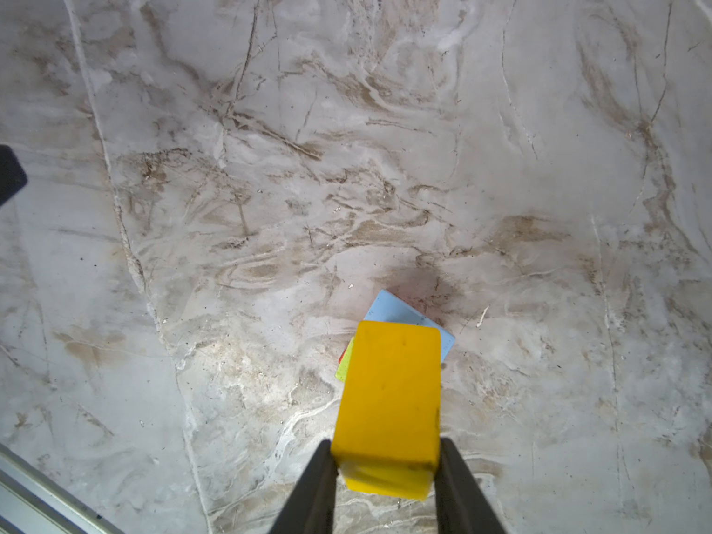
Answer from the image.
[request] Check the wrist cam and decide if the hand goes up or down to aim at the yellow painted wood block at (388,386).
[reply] Up, in its own frame.
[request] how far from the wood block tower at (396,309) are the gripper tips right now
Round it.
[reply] 0.12m, roughly.
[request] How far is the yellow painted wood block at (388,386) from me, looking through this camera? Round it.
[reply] Roughly 0.10m.
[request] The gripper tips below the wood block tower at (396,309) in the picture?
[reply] Yes.
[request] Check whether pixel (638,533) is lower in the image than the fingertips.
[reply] Yes.
